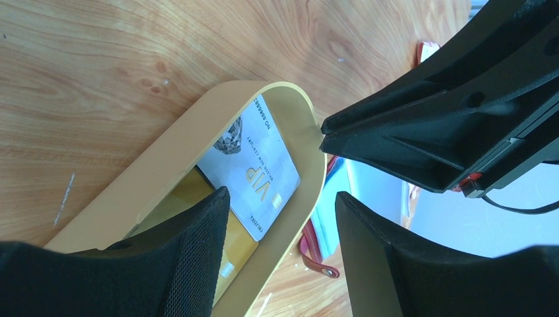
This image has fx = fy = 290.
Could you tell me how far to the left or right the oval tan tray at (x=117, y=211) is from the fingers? Left by 2.5 inches
